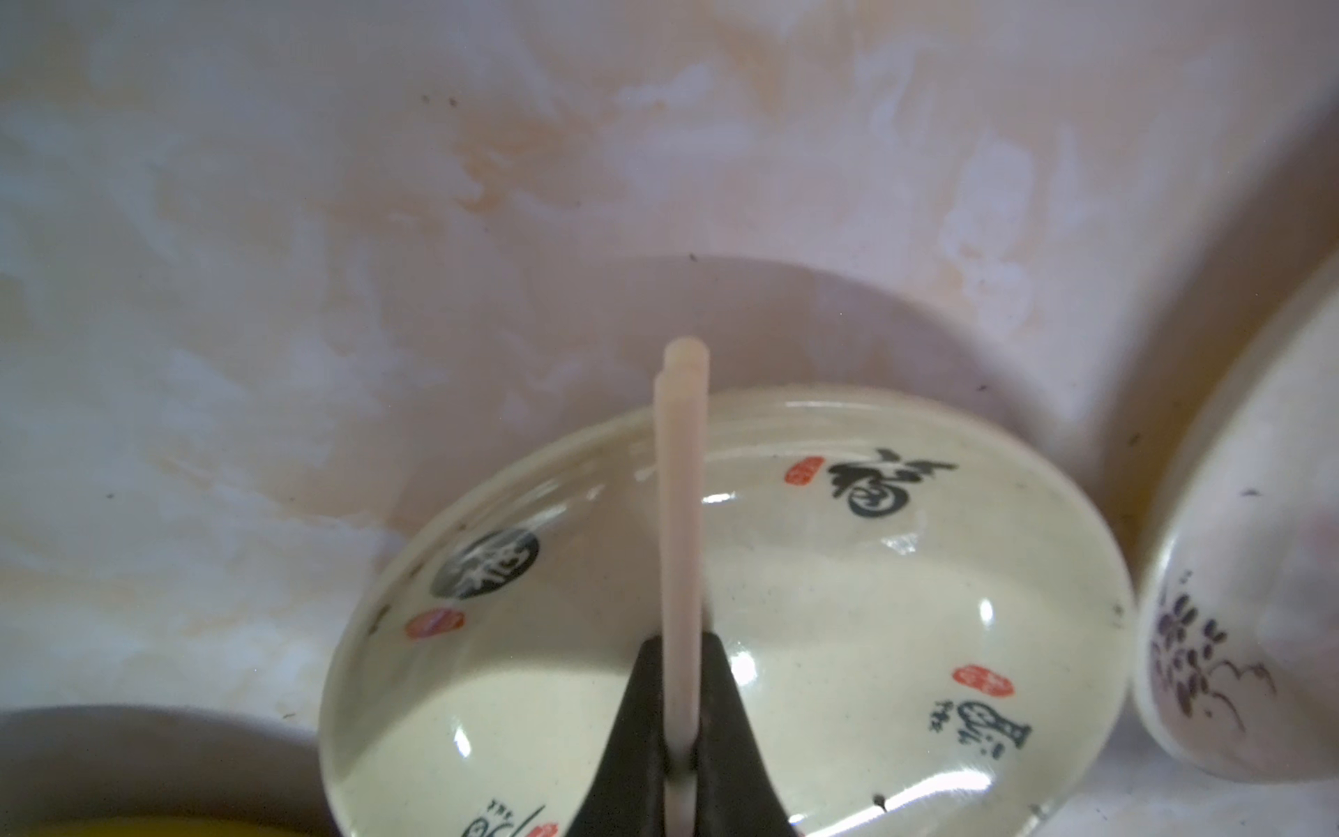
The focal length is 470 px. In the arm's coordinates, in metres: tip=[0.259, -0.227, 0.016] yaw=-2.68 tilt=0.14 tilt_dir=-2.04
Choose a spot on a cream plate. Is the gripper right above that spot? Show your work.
Cream plate: pixel (918, 582)
Spot straight below the gripper: (674, 666)
Gap right in the picture ≈ 0.049 m
Gap up in the picture ≈ 0.016 m
Picture right, in the arm's axes = (cos(yaw), sin(yaw)) = (cos(-2.68), sin(-2.68)) = (-0.895, -0.445)
Picture up, in the arm's axes = (-sin(yaw), cos(yaw)) = (0.445, -0.895)
Move = gap right × picture right + gap up × picture up = 0.049 × (-0.895, -0.445) + 0.016 × (0.445, -0.895) = (-0.037, -0.036) m
Goal = tip + move = (0.259, -0.227) + (-0.037, -0.036) = (0.222, -0.263) m
Distance to move = √((-0.037)² + (-0.036)²) = 0.052 m
Lined up (within 0.02 m)? 0.052 ≥ 0.02, so no
